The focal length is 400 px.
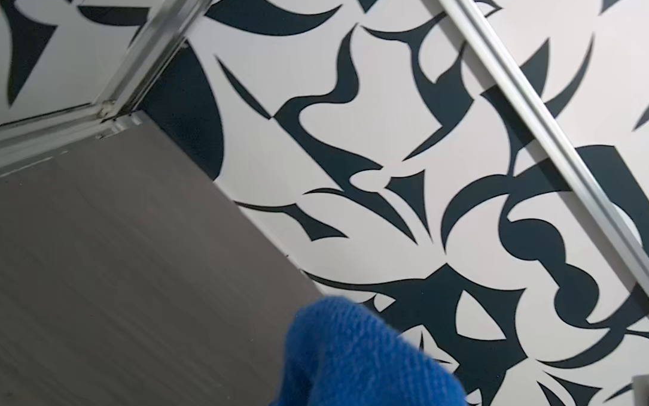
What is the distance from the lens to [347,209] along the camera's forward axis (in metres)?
0.613

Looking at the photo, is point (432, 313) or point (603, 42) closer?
point (603, 42)

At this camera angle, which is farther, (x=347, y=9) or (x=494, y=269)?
(x=494, y=269)

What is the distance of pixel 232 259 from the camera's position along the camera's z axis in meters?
0.559

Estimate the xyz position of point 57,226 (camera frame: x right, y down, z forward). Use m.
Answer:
(-0.246, 0.022, 0.427)

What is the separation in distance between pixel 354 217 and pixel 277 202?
117 millimetres

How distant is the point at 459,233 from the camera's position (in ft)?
1.939

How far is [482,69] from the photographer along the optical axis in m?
0.496

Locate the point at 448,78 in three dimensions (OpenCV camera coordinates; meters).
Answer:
(0.164, -0.151, 0.509)

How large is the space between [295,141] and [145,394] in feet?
1.115

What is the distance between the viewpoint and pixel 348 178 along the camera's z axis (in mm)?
593

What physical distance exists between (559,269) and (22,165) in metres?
0.675

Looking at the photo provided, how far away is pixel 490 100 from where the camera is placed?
508 mm

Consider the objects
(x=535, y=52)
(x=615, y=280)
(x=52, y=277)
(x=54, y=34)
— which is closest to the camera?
(x=52, y=277)

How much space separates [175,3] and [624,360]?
2.726ft

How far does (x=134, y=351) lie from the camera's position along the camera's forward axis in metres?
0.401

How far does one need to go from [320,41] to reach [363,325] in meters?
0.496

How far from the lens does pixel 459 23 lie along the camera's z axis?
1.537ft

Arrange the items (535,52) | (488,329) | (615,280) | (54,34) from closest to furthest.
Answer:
(54,34) → (535,52) → (615,280) → (488,329)

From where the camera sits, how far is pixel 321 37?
1.737 ft

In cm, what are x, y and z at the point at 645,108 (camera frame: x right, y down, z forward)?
(41.5, -11.6, 46.3)

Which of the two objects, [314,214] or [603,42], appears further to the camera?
[314,214]

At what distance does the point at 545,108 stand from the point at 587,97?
0.059 m
